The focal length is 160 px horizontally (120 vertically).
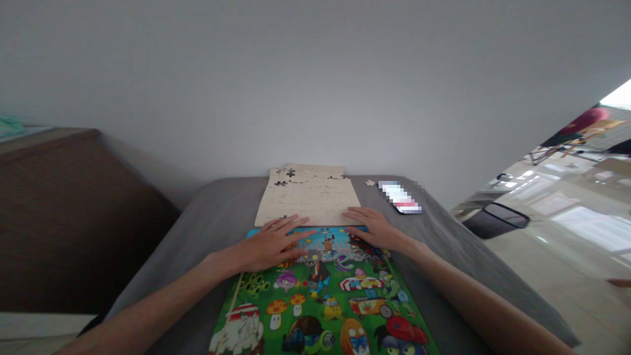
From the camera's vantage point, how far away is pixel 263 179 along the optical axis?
488 mm

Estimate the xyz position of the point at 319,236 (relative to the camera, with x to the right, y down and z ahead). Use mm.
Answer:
(-2, 173, 351)

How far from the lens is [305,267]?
0.951 ft

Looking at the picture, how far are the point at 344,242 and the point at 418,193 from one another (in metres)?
0.332

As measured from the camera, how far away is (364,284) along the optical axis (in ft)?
0.901

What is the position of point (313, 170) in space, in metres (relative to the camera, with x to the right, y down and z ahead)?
(-0.021, -0.036, 0.529)

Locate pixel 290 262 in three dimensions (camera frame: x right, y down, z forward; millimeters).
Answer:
(-56, 210, 295)

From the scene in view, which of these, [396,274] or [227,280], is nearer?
[227,280]

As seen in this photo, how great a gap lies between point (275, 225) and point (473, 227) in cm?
141.8

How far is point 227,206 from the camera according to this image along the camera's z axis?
1.277 ft

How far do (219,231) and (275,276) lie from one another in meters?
0.167

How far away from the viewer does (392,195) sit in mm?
505

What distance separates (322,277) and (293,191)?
27.6 cm

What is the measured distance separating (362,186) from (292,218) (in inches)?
10.95

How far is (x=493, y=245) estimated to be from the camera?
3.269 feet

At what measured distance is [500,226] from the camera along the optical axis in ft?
3.176

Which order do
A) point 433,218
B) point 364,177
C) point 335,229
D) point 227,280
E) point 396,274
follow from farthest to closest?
point 364,177, point 433,218, point 335,229, point 396,274, point 227,280

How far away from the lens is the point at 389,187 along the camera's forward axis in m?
0.513

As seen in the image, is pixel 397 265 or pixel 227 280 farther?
pixel 397 265

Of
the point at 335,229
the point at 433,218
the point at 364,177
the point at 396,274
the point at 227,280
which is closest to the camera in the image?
the point at 227,280

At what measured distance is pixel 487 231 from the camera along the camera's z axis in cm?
101.5

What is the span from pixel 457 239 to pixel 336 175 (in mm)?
375

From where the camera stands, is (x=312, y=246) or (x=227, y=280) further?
(x=312, y=246)
